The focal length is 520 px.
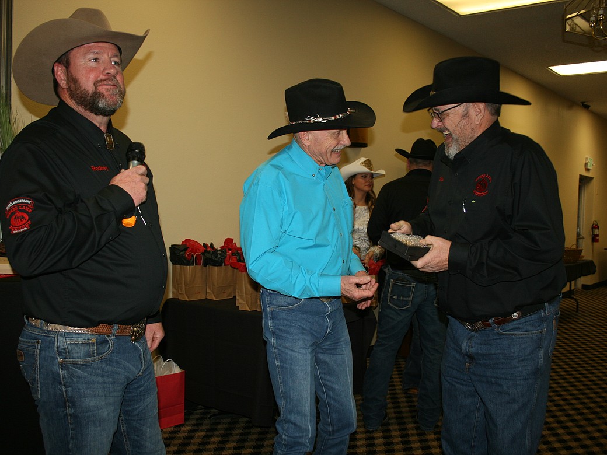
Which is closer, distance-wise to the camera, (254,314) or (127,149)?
(127,149)

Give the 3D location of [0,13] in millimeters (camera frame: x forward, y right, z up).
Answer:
(2599, -1505, 1064)

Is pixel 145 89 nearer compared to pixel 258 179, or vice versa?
pixel 258 179

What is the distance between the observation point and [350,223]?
2.32 metres

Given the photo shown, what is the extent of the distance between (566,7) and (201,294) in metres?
3.75

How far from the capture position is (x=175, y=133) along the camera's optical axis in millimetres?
3505

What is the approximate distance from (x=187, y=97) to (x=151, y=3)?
61 cm

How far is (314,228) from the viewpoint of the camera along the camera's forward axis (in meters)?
2.01

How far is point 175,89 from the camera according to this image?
348 centimetres

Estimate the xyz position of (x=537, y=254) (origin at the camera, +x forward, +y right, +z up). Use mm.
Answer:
(1755, 788, -91)

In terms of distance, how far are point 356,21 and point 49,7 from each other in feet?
10.3

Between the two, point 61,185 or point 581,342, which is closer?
point 61,185

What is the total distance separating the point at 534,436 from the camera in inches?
73.5

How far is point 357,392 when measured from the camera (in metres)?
3.77

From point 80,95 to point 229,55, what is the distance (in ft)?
7.53

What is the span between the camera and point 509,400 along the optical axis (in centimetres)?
182

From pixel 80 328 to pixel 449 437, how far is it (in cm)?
144

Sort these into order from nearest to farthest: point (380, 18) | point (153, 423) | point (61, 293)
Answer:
point (61, 293), point (153, 423), point (380, 18)

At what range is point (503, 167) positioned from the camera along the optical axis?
72.9 inches

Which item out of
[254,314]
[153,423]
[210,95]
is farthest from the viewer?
[210,95]

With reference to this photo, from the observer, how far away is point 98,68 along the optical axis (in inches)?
69.6

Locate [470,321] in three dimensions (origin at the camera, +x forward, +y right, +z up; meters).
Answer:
(1.92, 0.61, -0.35)

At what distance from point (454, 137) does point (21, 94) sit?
224 cm
